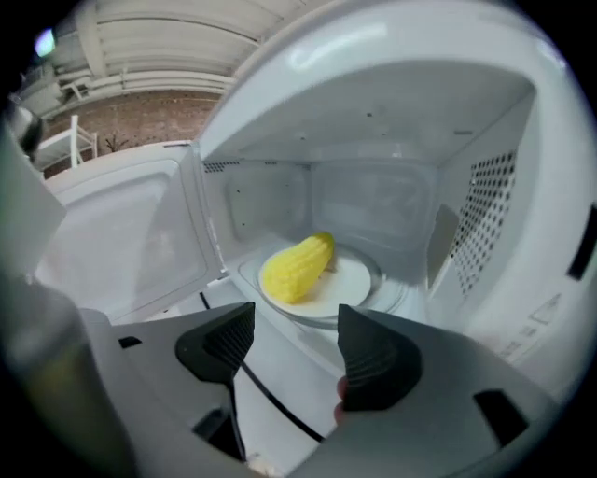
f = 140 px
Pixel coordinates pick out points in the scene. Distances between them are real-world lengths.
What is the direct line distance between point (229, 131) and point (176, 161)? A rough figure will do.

111 millimetres.

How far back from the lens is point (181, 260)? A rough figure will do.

193 millimetres.

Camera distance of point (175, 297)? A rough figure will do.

190 millimetres.

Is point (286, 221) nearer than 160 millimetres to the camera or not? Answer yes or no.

No.

